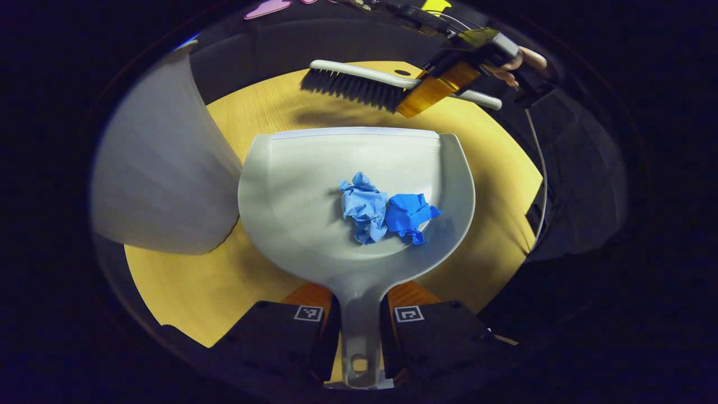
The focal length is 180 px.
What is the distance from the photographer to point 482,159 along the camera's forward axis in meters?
0.263

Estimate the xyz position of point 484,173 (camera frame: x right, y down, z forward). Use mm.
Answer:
(217, -62, 250)

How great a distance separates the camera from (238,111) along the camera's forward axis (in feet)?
0.911

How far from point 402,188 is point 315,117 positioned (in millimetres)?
221

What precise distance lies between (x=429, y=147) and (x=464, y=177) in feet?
0.176

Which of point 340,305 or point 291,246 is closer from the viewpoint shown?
point 340,305

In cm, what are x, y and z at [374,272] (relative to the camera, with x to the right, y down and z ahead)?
(1.2, 5.8, 12.7)

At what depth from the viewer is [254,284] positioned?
0.554ft

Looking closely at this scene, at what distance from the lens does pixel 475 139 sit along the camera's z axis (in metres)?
0.282

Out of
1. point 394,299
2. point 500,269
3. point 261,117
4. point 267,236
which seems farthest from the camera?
point 261,117

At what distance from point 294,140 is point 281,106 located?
0.213m

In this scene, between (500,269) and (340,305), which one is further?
(500,269)

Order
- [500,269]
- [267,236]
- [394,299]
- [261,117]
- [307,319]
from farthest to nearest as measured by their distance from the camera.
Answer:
[261,117], [500,269], [267,236], [394,299], [307,319]

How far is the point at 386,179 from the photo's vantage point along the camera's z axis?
0.170 m

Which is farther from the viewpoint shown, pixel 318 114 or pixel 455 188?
pixel 318 114

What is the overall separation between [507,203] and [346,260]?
0.289m

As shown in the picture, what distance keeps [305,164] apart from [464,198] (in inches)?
6.06

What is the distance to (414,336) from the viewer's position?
0.171 feet

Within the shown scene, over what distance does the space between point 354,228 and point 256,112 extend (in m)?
0.335

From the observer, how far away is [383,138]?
0.551 ft

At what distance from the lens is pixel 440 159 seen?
17.2cm

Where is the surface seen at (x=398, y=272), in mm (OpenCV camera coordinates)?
(29, 56, 121)

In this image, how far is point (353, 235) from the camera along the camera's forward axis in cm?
16.0
